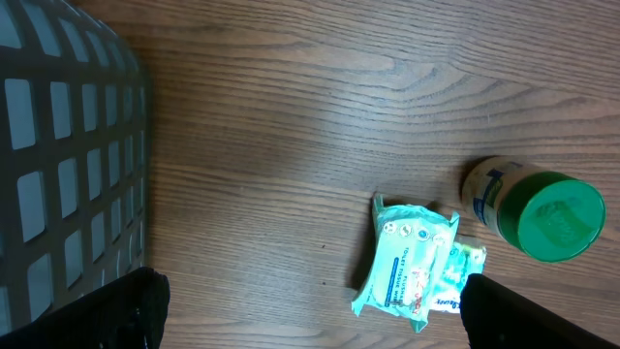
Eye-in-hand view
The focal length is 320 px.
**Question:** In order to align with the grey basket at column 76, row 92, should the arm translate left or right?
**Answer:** left

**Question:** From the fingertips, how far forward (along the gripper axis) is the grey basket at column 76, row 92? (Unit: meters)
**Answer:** 0.07m

